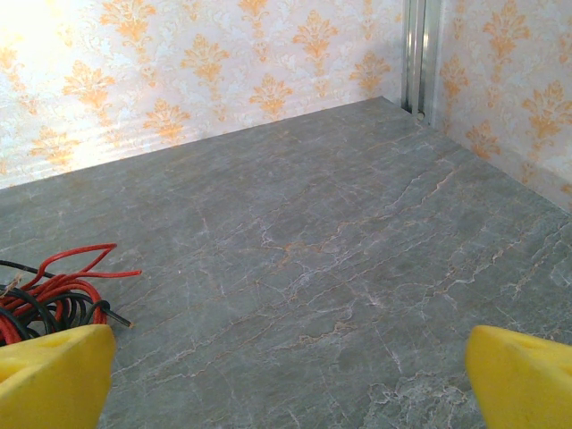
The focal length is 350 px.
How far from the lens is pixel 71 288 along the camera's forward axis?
0.236 meters

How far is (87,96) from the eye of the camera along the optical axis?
42.0cm

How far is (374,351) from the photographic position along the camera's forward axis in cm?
19.6

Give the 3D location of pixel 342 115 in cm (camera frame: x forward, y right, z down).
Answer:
(46.9, 7.1, -12.9)

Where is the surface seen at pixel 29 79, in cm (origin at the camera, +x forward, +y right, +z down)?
(39.7, -29.8, -15.2)

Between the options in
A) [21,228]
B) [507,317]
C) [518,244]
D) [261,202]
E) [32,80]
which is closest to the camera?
[507,317]

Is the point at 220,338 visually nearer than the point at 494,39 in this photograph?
Yes

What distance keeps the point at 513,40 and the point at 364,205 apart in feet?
0.751

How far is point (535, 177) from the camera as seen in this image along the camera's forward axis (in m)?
0.359

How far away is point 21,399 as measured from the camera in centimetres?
6.3

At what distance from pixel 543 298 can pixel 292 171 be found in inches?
9.49

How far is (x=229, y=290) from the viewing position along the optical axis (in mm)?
248

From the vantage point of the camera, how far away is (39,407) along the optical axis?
0.068 meters

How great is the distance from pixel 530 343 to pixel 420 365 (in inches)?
4.68

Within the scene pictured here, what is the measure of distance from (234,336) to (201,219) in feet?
0.450

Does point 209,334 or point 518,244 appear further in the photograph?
point 518,244

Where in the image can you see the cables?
(54, 292)

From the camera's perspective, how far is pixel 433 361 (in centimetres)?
18.6
